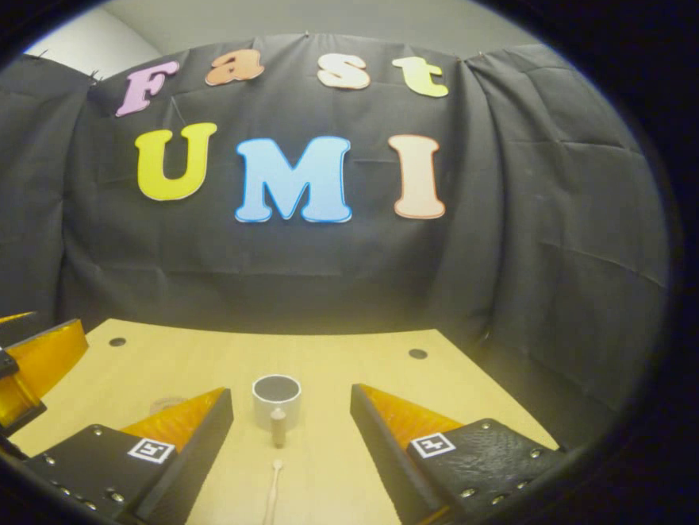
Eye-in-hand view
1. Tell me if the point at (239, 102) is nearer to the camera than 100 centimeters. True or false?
true
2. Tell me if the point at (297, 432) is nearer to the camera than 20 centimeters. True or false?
false
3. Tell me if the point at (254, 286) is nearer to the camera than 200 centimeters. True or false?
true
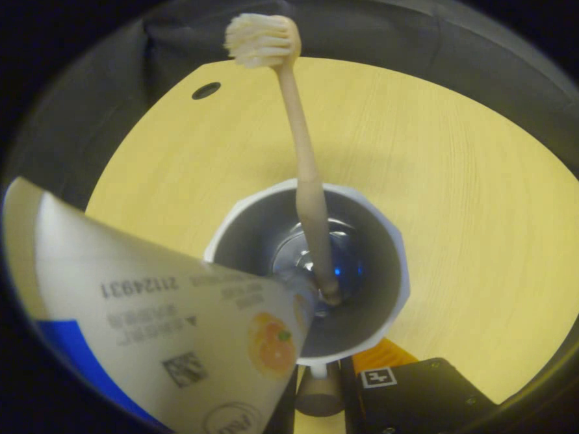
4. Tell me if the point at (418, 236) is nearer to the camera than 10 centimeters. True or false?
false
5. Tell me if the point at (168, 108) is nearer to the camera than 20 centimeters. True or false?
false
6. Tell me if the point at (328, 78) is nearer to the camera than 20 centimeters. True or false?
false
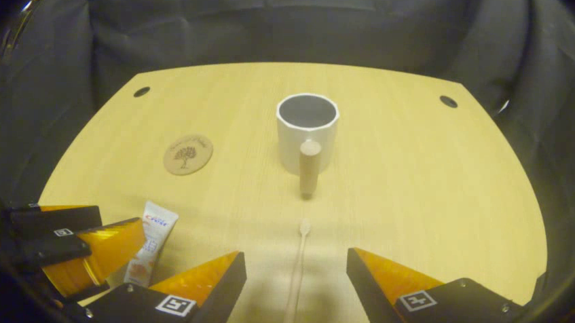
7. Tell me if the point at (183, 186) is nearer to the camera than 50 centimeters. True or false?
true
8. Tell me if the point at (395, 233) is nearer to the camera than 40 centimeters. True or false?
true
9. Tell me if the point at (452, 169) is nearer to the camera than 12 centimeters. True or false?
false
